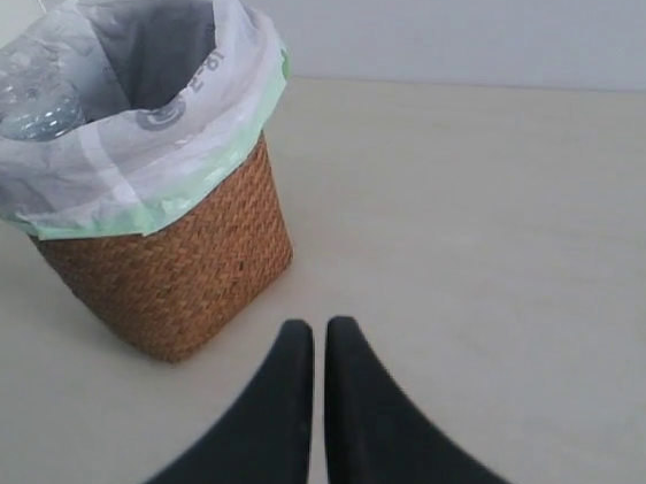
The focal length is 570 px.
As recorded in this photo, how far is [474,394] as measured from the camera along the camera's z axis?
0.434 metres

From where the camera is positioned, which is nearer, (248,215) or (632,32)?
(248,215)

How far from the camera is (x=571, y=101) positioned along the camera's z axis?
26.19 inches

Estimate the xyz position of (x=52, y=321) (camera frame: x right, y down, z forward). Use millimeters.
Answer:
(-276, 80, 587)

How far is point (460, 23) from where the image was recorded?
2.235 ft

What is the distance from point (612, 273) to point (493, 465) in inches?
7.82

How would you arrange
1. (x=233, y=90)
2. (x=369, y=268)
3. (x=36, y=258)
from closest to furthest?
(x=233, y=90), (x=369, y=268), (x=36, y=258)

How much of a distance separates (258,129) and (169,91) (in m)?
0.175

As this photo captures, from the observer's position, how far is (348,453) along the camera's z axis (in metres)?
0.073

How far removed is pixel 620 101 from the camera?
0.646 m

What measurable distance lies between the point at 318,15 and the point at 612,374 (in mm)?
571

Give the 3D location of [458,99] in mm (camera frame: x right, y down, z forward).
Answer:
(173, -183, 720)

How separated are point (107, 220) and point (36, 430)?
0.735 ft

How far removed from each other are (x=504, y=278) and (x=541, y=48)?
0.319 meters

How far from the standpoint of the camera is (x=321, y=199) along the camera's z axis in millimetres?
636

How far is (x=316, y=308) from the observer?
52.6 cm

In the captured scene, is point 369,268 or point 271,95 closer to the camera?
point 271,95

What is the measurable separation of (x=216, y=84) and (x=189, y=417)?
0.270 meters

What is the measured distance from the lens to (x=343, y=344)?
0.104 m

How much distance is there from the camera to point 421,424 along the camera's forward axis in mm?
80

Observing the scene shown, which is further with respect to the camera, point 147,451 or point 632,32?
point 632,32

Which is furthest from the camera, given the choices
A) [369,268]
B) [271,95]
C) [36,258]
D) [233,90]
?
[36,258]

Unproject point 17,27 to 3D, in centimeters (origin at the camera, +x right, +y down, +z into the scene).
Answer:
(-51.0, -35.9, 93.3)
